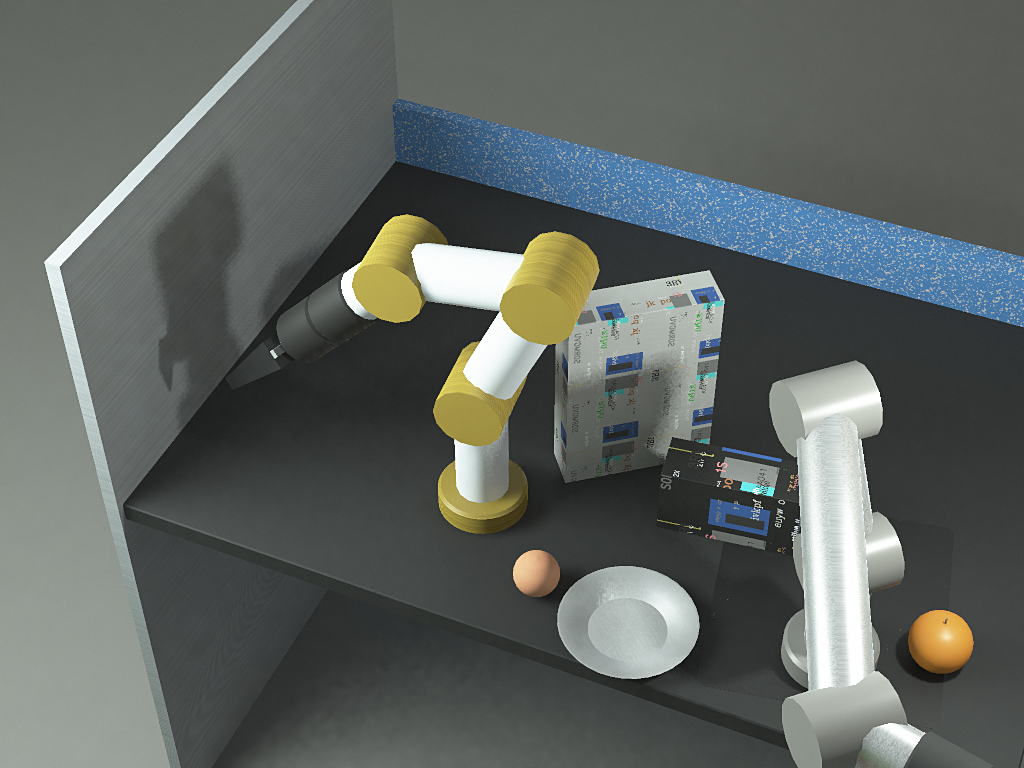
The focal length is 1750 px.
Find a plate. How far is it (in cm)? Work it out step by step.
Position in the image: (628, 622)
Edges: (557, 622), (698, 622)
Apparent size = 698 - 557 = 141 px
Physical size ≈ 16.7 cm
Distance = focal length × physical size / apparent size = 1750 × 16.7 / 141 = 207.3 cm
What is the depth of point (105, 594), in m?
2.997
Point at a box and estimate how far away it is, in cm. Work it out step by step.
Position in the image: (637, 375)
Edges: (555, 390), (717, 362)
Apparent size = √((717 - 555)² + (390 - 362)²) = 164 px
Physical size ≈ 20.4 cm
Distance = focal length × physical size / apparent size = 1750 × 20.4 / 164 = 217.7 cm
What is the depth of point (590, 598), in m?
2.112
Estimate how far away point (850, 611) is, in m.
1.720
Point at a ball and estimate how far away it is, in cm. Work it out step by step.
Position in the image: (536, 573)
Edges: (513, 573), (559, 573)
Apparent size = 559 - 513 = 46 px
Physical size ≈ 5.5 cm
Distance = focal length × physical size / apparent size = 1750 × 5.5 / 46 = 209.2 cm
